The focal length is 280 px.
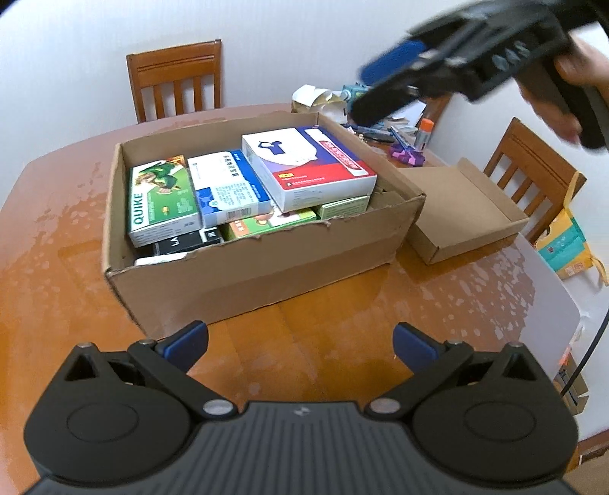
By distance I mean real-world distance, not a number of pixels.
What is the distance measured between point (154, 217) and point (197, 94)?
39.71 inches

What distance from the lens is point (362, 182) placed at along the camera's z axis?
313 millimetres

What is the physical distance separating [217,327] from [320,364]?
0.103m

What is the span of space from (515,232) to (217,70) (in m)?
1.148

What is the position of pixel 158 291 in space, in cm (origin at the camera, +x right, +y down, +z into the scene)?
(-10.5, 2.6, 18.9)

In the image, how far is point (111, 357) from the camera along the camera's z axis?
81 millimetres

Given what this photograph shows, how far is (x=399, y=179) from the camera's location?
0.294 meters

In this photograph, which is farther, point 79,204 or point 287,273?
point 79,204

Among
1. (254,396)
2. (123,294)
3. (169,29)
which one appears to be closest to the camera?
(123,294)

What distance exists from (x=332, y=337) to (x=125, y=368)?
0.212 metres

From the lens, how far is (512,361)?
74mm

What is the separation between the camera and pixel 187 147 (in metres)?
0.324

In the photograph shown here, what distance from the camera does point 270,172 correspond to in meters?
0.292

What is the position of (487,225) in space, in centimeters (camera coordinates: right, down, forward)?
(32.9, -5.3, 43.2)

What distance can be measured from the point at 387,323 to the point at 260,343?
0.432 feet

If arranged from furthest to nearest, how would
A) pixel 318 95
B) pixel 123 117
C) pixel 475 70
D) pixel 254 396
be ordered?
pixel 123 117
pixel 318 95
pixel 254 396
pixel 475 70

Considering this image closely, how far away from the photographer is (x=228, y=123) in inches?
13.09

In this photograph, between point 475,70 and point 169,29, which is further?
point 169,29

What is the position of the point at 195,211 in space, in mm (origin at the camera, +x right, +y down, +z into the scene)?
(-102, -41, 256)

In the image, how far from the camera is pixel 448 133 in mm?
1119

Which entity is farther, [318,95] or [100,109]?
[100,109]

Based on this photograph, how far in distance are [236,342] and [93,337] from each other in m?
0.154

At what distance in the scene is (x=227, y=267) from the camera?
20.5cm
